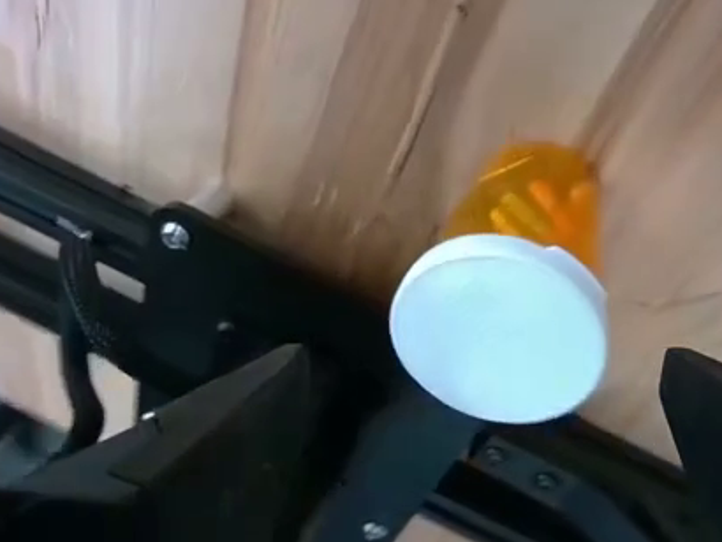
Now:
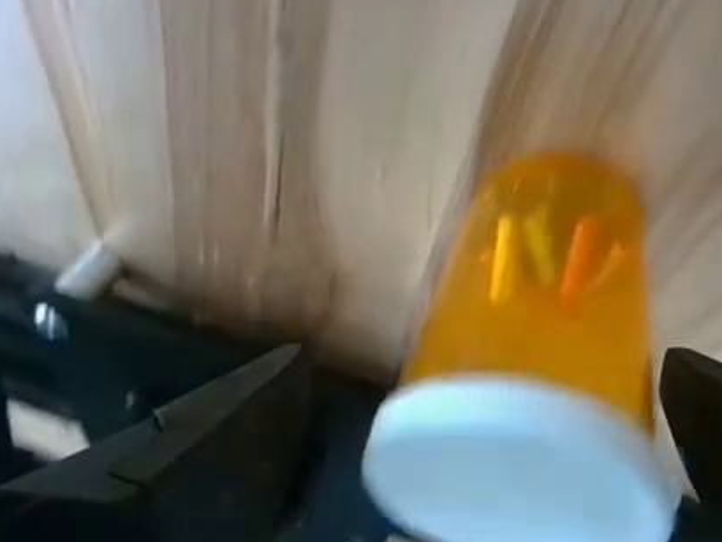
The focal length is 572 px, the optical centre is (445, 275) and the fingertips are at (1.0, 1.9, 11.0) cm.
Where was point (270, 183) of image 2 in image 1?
[407, 135]
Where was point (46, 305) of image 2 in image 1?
[173, 221]
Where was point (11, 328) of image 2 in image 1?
[122, 247]
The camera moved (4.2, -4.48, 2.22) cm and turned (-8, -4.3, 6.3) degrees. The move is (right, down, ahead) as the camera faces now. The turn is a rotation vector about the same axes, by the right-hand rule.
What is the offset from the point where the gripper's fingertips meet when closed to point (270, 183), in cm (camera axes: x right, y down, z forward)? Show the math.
Same point in image 1: (407, 135)
Lens distortion: small
With the camera's turn undone = (407, 135) rotated by (8, 4.3, -6.3) degrees = (429, 50)
Disparity in x = 429 − 270 = 159 px
Pixels from centre = 429 − 445 = -16 px
Depth = (focal length × move right − pixels from centre × move ahead) / disparity = (572 × 4.2 − (-16) × 2.22) / 159 = (2402.4 − (-35.52)) / 159 = 2437.92 / 159 = 15.3 cm
Right of the camera = (x − centre x) × depth / focal length = (270 − 445) × 15.3 / 572 = -4.7 cm
Down from the camera = (y − centre y) × depth / focal length = (183 − 275) × 15.3 / 572 = -2.5 cm
Offset = (right, down, depth) − fingertips = (-4.7, -2.5, 15.3) − (1.0, 1.9, 11.0) = (-5.7, -4.4, 4.3) cm
Between the fingers? no
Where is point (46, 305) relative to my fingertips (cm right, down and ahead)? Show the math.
Same point in image 1: (173, 221)
Lens distortion: small
With the camera's turn undone = (173, 221) rotated by (8, 4.3, -6.3) degrees = (211, 170)
Disparity in x = 211 − 46 = 165 px
Pixels from centre = 211 − 445 = -234 px
Depth = (focal length × move right − pixels from centre × move ahead) / disparity = (572 × 4.2 − (-234) × 2.22) / 165 = (2402.4 − (-519.48)) / 165 = 2921.88 / 165 = 17.7 cm
Right of the camera ≈ -12.5 cm
Down from the camera ≈ 0.9 cm
Offset = (right, down, depth) − fingertips = (-12.5, 0.9, 17.7) − (1.0, 1.9, 11.0) = (-13.5, -1.0, 6.7) cm
Between the fingers? no
